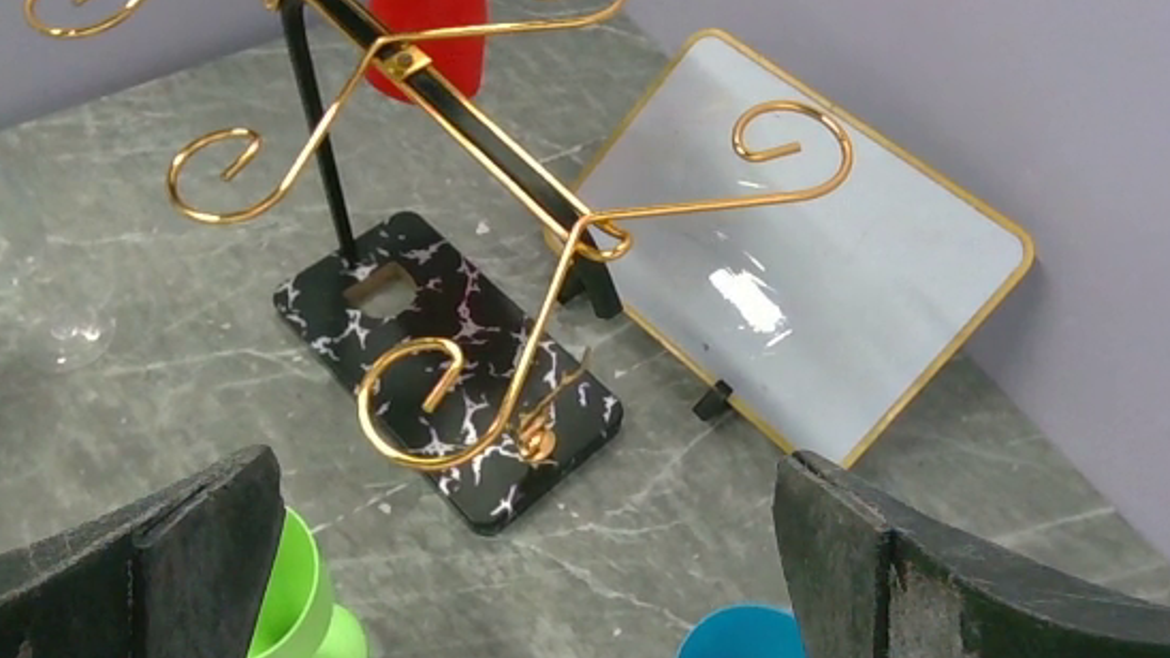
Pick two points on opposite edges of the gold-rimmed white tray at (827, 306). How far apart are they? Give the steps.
Physical size ≈ 29.7 cm
Opposite edges: (626, 117), (938, 367)
Apparent size = √((938 - 626)² + (367 - 117)²) = 400 px
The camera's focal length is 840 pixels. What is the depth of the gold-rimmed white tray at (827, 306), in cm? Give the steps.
Depth = focal length × physical size / apparent size = 840 × 29.7 / 400 = 62.4 cm
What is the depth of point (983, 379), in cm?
65.1
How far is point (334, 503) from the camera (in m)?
0.579
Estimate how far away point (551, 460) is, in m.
0.582
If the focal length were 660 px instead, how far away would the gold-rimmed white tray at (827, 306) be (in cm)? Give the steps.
Depth = focal length × physical size / apparent size = 660 × 29.7 / 400 = 49.0 cm
